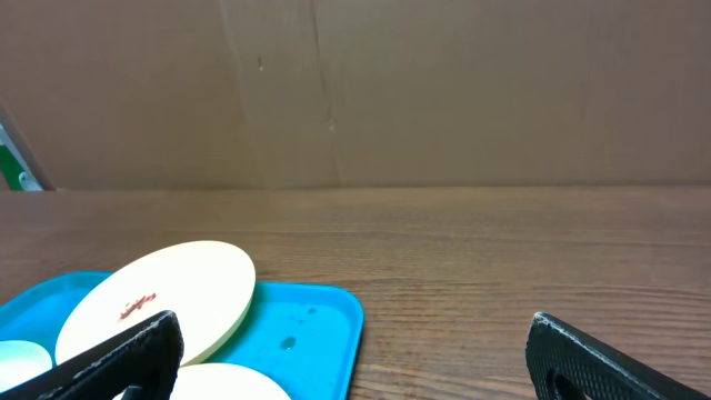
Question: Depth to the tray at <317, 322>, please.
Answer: Approx. 347 mm.

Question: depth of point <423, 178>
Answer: Approx. 607 mm.

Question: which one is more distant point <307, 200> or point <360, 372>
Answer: Point <307, 200>.

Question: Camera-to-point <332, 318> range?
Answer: Approx. 348 mm.

